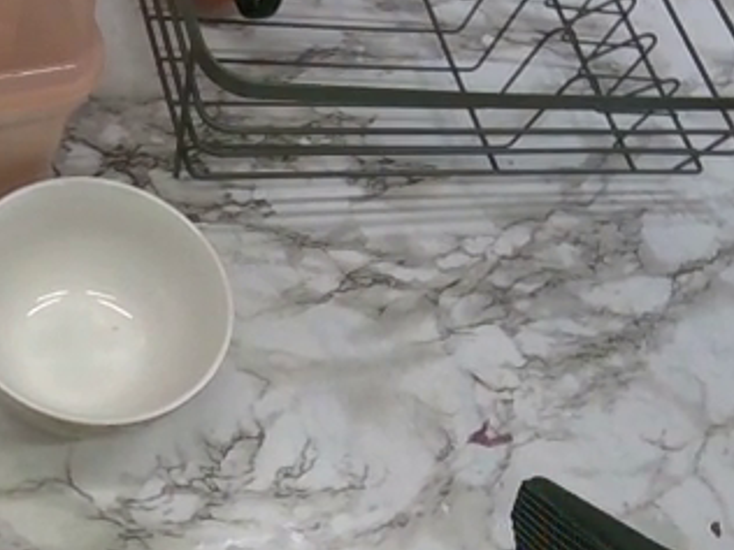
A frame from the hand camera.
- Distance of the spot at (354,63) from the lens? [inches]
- 23.2 in.
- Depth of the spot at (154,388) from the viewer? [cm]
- 40.6 cm.
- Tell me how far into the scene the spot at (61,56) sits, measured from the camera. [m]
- 0.344 m.
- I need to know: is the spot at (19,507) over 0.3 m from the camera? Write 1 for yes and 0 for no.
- 1
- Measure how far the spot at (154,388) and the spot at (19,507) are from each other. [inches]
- 3.1 in.
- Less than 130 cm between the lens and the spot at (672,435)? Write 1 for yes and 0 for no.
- 1
